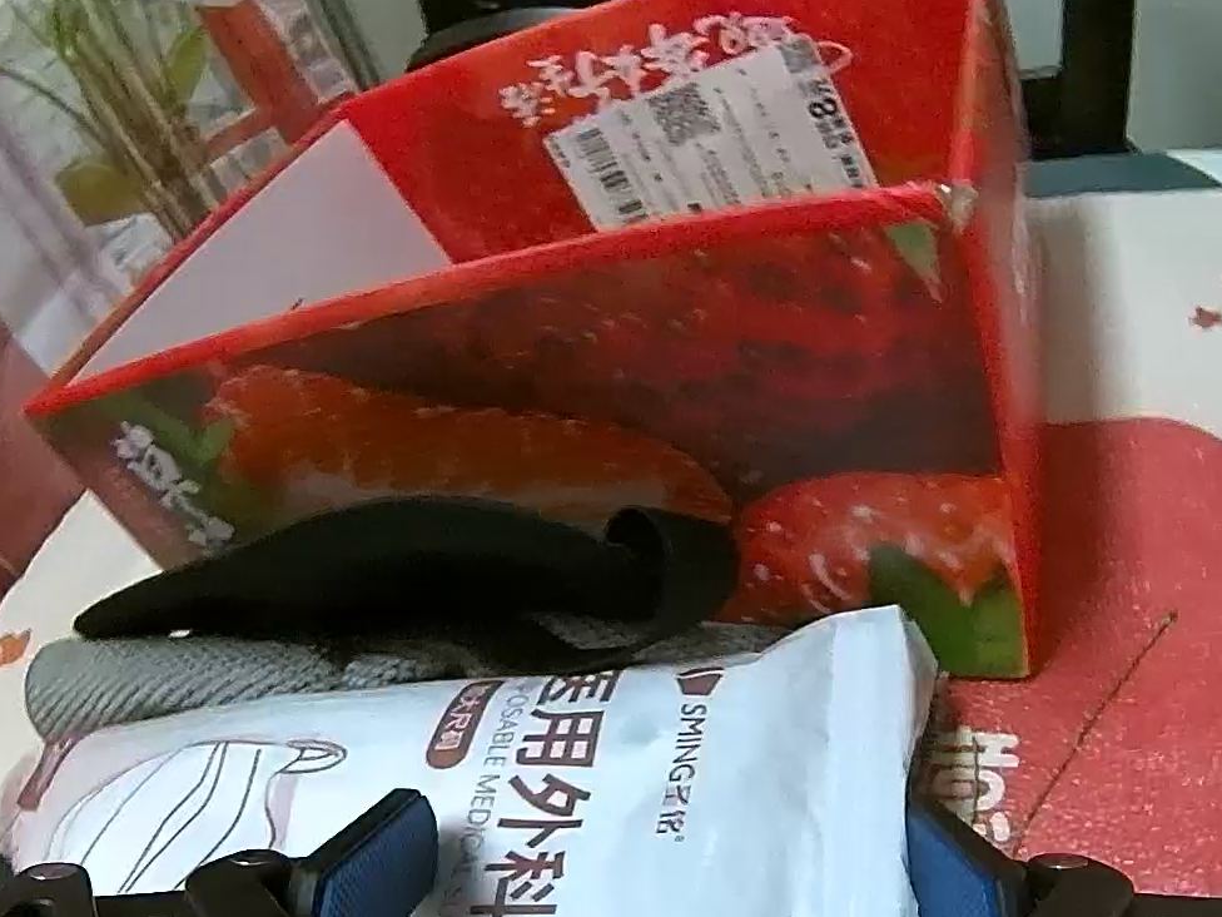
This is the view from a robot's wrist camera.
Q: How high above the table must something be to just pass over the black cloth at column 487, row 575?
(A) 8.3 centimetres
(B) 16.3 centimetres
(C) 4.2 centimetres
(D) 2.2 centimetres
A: (A) 8.3 centimetres
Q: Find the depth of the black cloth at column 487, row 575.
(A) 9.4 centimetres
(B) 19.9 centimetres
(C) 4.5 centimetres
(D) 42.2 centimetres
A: (B) 19.9 centimetres
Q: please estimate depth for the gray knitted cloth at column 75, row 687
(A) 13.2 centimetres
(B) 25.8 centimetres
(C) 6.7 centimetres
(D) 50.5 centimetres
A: (B) 25.8 centimetres
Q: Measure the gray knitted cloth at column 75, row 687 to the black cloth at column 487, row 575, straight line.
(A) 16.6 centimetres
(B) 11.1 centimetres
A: (A) 16.6 centimetres
